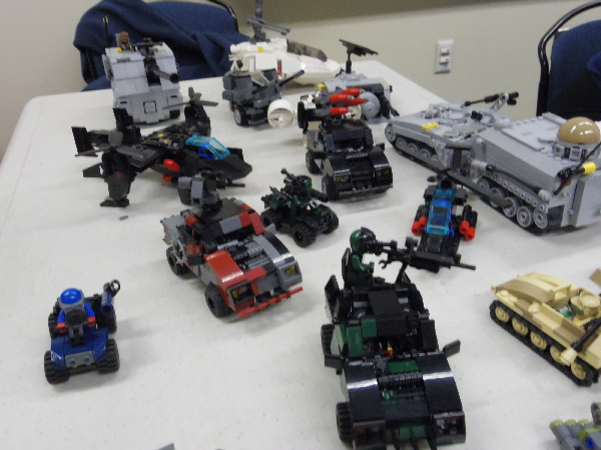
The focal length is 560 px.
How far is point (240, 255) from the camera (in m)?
0.369
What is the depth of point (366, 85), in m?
0.652
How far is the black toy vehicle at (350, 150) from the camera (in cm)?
53.6
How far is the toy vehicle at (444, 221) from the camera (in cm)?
45.9
